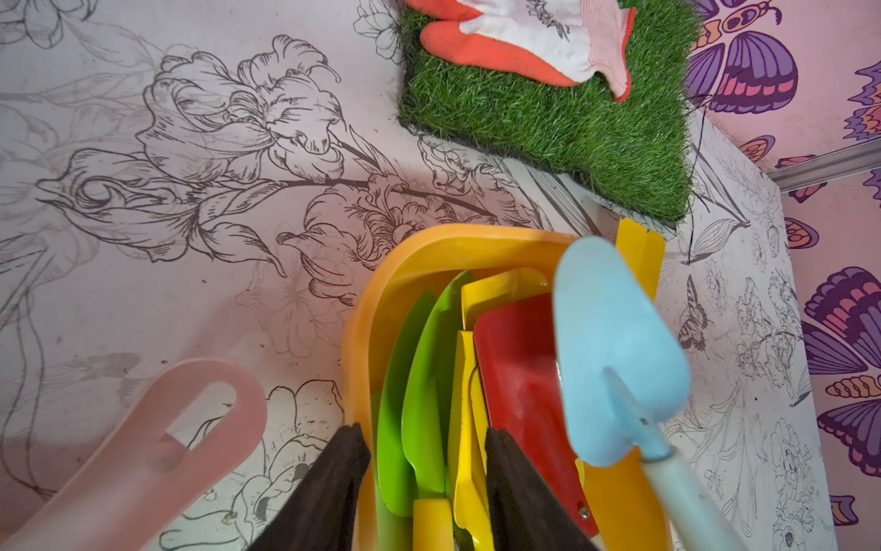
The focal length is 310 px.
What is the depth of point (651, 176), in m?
0.291
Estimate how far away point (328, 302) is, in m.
0.161
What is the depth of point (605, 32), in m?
0.241
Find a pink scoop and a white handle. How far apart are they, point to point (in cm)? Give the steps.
Pink scoop: at (142, 479), depth ≈ 9.5 cm
White handle: at (705, 531), depth ≈ 11.1 cm
Offset in the image plane ≈ 19.0 cm
Depth offset = 11.1 − 9.5 = 1.6 cm
Distance = √(offset in the image plane² + depth offset²) = √(19.0² + 1.6²) = 19.1 cm
